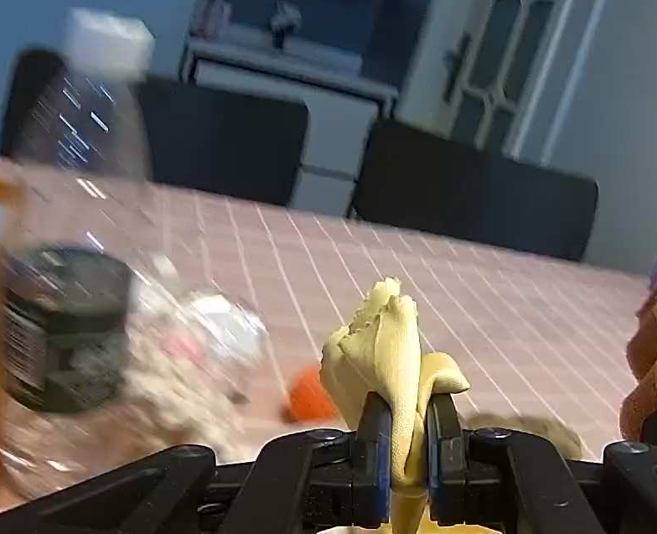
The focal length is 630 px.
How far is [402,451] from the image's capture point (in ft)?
0.437

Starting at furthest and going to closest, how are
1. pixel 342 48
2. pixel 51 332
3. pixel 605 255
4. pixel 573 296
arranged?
pixel 342 48
pixel 605 255
pixel 573 296
pixel 51 332

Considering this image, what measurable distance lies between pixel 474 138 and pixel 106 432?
1708 millimetres

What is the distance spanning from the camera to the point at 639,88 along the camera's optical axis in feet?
3.556

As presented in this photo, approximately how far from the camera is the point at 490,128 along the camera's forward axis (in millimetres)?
1747

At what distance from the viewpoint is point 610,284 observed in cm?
87.0

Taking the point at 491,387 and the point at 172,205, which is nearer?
the point at 491,387

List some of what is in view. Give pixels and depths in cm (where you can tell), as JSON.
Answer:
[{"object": "clear water bottle", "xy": [78, 286]}, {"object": "pink checked tablecloth", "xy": [497, 286], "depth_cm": 74.2}, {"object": "pale yellow cloth", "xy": [388, 349]}]

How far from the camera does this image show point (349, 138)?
2112 mm

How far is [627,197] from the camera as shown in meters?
1.101

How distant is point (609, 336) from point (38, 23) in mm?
1784

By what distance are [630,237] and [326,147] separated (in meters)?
1.227

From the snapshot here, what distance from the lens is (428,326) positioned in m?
0.595

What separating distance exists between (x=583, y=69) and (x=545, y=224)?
21.15 inches

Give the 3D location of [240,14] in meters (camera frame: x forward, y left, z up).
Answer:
(2.295, 0.363, 0.975)

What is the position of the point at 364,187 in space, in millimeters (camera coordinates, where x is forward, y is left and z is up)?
(913, -51, 117)

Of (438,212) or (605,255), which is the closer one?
(438,212)

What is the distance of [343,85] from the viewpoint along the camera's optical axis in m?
2.036
